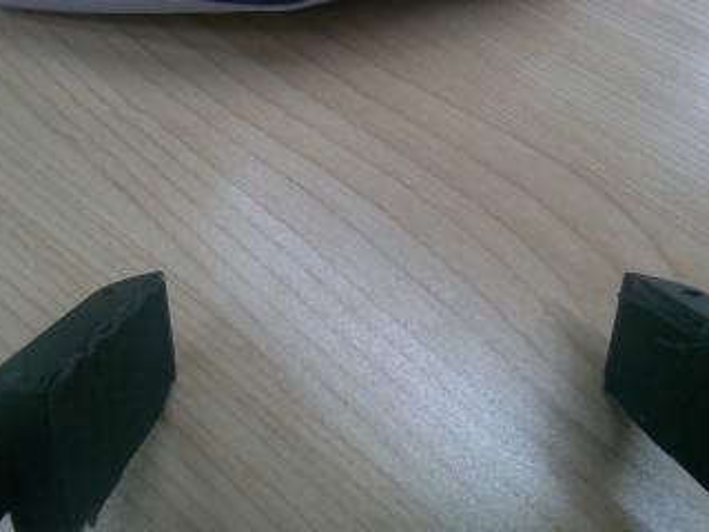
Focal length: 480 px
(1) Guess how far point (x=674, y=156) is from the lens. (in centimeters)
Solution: 12.6 centimetres
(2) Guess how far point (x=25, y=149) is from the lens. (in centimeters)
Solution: 12.5 centimetres
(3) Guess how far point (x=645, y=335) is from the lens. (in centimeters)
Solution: 7.7 centimetres
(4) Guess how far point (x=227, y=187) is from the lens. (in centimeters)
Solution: 12.0 centimetres
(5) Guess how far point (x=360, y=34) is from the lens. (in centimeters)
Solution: 14.7 centimetres
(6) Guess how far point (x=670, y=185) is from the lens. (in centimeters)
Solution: 12.1 centimetres
